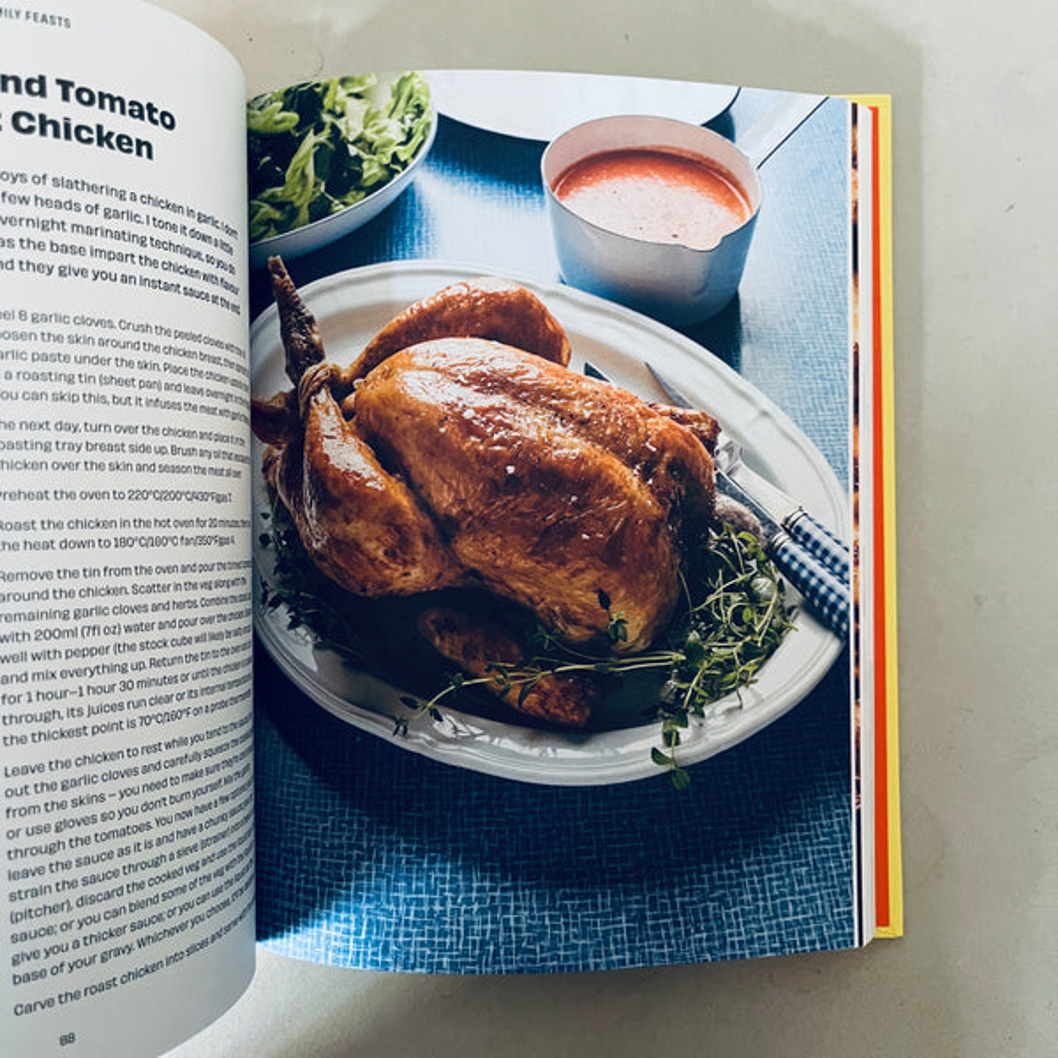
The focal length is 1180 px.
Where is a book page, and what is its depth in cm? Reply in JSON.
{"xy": [427, 734], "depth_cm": 33.1}
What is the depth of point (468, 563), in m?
0.323
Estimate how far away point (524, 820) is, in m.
0.332
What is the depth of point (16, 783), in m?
0.270
